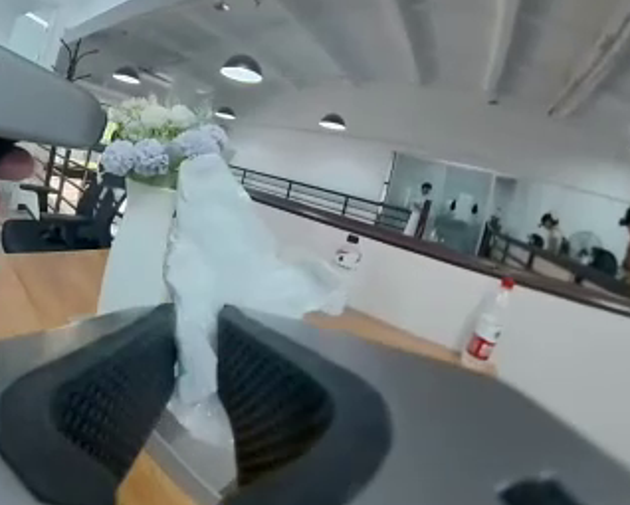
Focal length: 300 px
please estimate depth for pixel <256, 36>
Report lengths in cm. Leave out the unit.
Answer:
427
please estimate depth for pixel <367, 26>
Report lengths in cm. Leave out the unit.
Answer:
380
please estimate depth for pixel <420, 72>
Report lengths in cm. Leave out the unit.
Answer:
499
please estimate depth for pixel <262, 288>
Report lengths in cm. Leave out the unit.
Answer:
13
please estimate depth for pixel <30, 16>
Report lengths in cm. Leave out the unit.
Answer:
164
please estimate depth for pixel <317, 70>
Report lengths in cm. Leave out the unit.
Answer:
547
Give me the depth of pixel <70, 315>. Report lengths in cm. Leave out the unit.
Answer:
42
